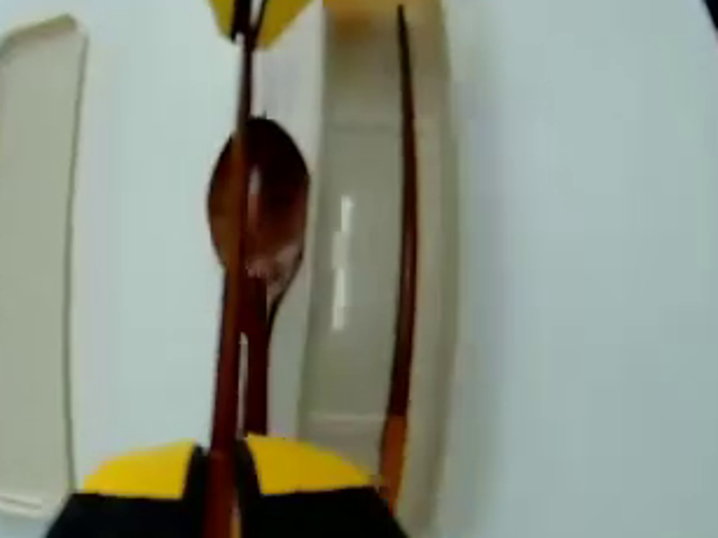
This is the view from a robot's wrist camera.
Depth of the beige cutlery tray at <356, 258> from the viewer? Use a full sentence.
The distance from the camera to the beige cutlery tray at <356, 258> is 180 millimetres.
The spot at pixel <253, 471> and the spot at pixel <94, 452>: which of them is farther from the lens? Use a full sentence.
Given the spot at pixel <253, 471> and the spot at pixel <94, 452>, the farther one from the lens is the spot at pixel <94, 452>.
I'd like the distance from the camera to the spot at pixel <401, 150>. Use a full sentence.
The spot at pixel <401, 150> has a depth from the camera of 188 millimetres.
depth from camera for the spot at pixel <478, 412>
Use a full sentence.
The picture puts the spot at pixel <478, 412> at a depth of 175 millimetres.
